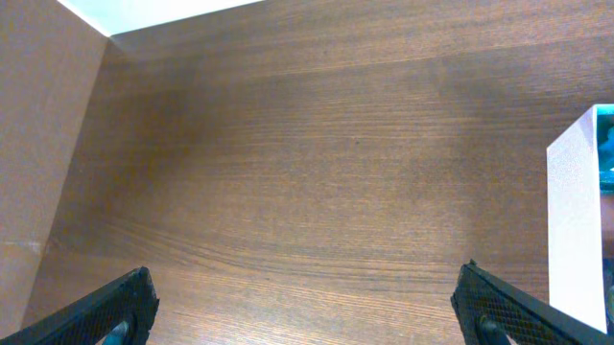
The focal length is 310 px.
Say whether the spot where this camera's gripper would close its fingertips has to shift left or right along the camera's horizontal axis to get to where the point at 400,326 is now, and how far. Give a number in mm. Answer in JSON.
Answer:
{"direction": "right", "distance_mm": 94}

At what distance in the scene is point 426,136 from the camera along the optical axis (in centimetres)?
35.4

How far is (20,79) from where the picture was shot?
491 millimetres

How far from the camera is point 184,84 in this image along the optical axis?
0.517 metres

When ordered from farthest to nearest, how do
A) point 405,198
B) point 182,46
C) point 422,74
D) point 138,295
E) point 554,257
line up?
point 182,46, point 422,74, point 405,198, point 554,257, point 138,295

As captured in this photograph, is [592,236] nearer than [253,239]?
Yes

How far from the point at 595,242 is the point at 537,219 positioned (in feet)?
0.311

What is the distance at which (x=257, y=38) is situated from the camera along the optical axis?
1.600 ft

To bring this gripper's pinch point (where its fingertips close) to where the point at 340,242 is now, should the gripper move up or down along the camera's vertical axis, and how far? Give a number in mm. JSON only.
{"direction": "down", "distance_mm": 45}

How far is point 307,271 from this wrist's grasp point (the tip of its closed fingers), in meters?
0.275

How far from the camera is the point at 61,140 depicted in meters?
0.549

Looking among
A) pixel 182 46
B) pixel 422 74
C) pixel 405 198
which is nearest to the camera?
pixel 405 198

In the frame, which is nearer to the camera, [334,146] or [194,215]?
[334,146]

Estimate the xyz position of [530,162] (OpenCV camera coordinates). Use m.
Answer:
(0.223, -0.011, 0.310)

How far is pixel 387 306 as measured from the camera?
319 millimetres

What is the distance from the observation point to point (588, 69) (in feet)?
1.033

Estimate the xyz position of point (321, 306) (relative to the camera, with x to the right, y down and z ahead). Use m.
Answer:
(0.015, 0.146, 0.342)

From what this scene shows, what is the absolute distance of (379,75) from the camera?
0.396 metres

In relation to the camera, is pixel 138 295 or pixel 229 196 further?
pixel 229 196

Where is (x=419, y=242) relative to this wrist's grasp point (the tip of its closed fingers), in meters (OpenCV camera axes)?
(0.118, 0.039, 0.230)

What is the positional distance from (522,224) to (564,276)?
60 mm

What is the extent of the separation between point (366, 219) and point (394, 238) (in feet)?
0.121

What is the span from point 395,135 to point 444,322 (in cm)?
20.3

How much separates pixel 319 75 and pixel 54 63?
472 mm

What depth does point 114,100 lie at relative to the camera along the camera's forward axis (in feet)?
1.873

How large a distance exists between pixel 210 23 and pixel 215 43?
49 mm

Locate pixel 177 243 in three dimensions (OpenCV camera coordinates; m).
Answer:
(-0.183, 0.098, 0.433)
